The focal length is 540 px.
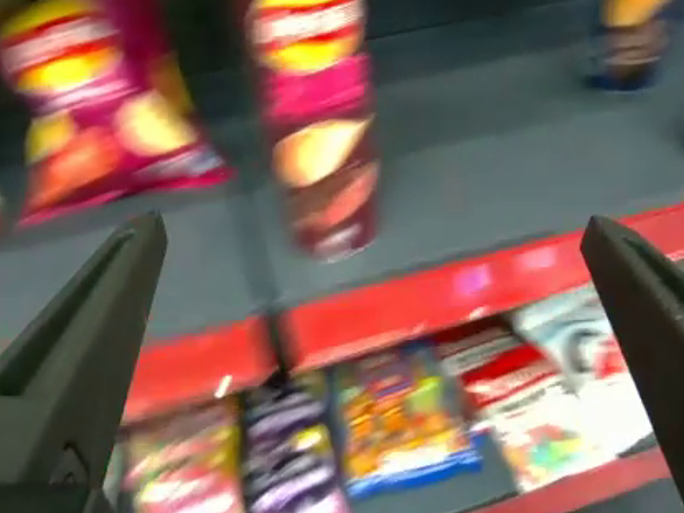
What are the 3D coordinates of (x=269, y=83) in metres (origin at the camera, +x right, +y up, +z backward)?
(-0.040, 0.096, -0.299)

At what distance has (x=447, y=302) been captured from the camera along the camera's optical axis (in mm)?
362

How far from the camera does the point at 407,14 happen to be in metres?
0.585

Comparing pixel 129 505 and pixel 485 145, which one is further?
pixel 129 505

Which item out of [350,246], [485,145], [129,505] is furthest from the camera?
[129,505]

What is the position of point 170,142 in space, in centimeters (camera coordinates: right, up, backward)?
(-14.4, 9.5, -45.3)

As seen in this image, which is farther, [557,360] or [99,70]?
[557,360]

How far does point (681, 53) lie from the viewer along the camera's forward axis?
1.874 feet

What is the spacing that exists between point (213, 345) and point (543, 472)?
0.511 meters

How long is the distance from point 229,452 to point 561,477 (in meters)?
0.413

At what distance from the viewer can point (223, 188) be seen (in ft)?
1.546

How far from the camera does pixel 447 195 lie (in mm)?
425

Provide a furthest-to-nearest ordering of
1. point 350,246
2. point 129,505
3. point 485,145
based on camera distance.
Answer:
point 129,505 > point 485,145 > point 350,246

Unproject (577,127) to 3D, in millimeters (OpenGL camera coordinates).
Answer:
(211, 115, -487)

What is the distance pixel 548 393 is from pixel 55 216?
1.993 ft

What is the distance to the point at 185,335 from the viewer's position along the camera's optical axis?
1.103ft

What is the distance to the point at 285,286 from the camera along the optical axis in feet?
1.192

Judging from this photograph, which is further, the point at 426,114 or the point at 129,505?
the point at 129,505

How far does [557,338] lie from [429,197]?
0.438 m

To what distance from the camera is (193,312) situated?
35.1 centimetres

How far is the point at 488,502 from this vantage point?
2.152 feet

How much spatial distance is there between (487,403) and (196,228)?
0.467 metres

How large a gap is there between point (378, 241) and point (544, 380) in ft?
1.453
